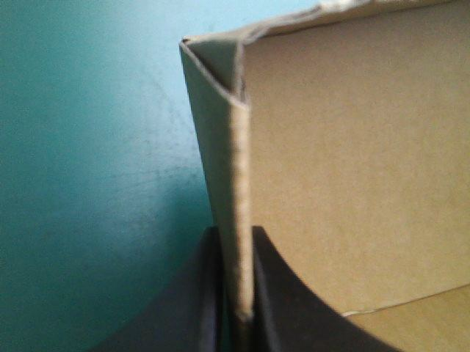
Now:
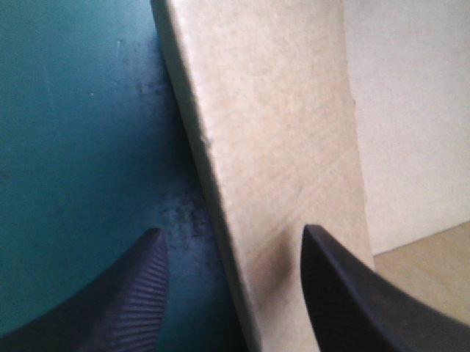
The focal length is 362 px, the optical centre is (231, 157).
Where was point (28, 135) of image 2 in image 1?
[74, 200]
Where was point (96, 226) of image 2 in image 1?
[116, 279]
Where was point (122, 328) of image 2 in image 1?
on the gripper
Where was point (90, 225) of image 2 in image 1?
[111, 278]
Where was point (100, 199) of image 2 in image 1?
[122, 255]
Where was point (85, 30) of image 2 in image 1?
[128, 128]
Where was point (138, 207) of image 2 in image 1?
[152, 264]
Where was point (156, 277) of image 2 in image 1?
on the gripper
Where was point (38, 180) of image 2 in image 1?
[75, 236]
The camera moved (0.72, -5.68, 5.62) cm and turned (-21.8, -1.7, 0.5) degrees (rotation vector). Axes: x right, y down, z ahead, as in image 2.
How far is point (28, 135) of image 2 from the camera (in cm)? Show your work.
Match in image 1: (74, 200)
Lens distortion: small
With the camera's turn undone = (74, 200) rotated by (21.8, 1.7, -0.5) degrees = (82, 62)
Parallax in y = 62 - 135 = -73 px
Pixels from centre = 62 - 157 = -95 px
Depth = (focal length * move down - pixels from centre * move ahead) / parallax = (362 * (-5.68) - (-95) * 5.62) / (-73) = (-2056.16 - (-533.9)) / (-73) = -1522.26 / (-73) = 20.9 cm
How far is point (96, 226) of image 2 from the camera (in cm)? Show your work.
Match in image 1: (116, 279)
Lens distortion: small
With the camera's turn undone = (116, 279) rotated by (21.8, 1.7, -0.5) degrees = (134, 137)
Parallax in y = 137 - 226 = -89 px
Pixels from centre = 137 - 157 = -20 px
Depth = (focal length * move down - pixels from centre * move ahead) / parallax = (362 * (-5.68) - (-20) * 5.62) / (-89) = (-2056.16 - (-112.4)) / (-89) = -1943.76 / (-89) = 21.8 cm
